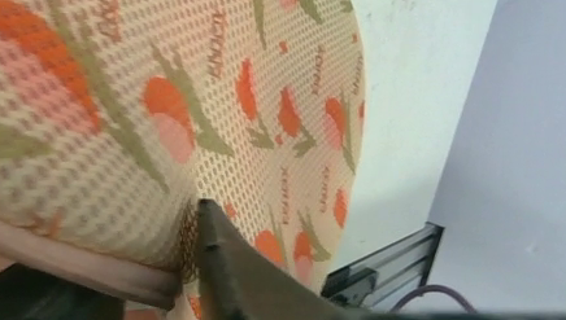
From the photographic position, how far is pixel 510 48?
26.38 inches

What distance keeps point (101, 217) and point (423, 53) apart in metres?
0.418

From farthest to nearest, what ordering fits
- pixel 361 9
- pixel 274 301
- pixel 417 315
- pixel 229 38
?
1. pixel 361 9
2. pixel 229 38
3. pixel 274 301
4. pixel 417 315

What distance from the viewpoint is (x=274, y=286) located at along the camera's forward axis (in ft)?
0.287

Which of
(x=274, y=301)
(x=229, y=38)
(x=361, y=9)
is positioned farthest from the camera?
(x=361, y=9)

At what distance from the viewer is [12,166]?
0.085 metres

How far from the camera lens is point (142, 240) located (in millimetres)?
111

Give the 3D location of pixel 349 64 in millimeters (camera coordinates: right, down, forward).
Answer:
(30, -45, 273)

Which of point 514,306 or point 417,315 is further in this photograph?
point 514,306

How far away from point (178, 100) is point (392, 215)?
0.433m

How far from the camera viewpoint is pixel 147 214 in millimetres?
114

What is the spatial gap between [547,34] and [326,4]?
1.612 feet

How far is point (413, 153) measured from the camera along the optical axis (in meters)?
0.546

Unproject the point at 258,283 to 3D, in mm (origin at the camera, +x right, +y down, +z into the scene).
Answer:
(-4, 19, 89)

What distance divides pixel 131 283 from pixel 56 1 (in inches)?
2.24

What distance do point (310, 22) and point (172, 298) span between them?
0.459ft

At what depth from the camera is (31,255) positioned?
0.281 feet

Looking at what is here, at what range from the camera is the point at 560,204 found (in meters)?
0.662

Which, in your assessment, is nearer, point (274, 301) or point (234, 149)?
point (274, 301)

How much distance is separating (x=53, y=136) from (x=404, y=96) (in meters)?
0.404

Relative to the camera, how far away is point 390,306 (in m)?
0.651

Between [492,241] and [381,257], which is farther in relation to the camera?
[492,241]

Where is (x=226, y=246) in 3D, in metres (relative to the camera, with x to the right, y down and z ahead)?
(-0.011, 0.016, 0.104)
